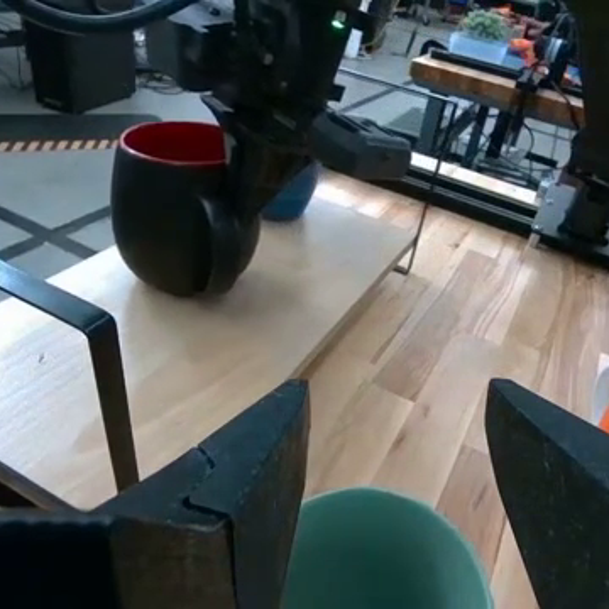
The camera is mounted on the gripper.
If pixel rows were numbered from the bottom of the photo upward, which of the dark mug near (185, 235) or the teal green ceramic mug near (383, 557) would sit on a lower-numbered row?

the teal green ceramic mug

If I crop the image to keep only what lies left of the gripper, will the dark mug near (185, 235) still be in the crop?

yes

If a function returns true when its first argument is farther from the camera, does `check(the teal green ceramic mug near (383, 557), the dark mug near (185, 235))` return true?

no

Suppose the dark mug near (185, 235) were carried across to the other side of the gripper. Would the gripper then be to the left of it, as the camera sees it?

yes

